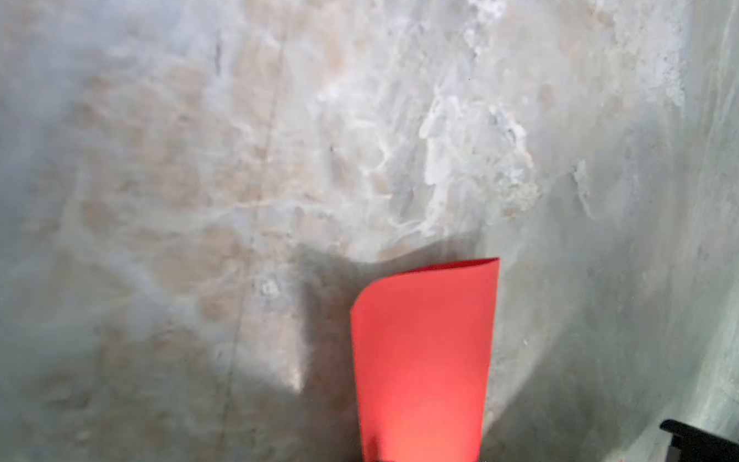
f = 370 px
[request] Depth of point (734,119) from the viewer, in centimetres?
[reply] 21.3
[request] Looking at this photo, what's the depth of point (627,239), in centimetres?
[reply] 16.2
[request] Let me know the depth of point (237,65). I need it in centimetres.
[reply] 7.1
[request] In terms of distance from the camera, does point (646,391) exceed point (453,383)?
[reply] Yes
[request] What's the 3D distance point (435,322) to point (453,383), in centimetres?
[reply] 2.2
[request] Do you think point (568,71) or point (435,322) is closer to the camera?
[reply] point (435,322)
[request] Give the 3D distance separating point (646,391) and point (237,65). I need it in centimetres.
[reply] 24.4
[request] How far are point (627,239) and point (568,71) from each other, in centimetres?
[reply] 7.9
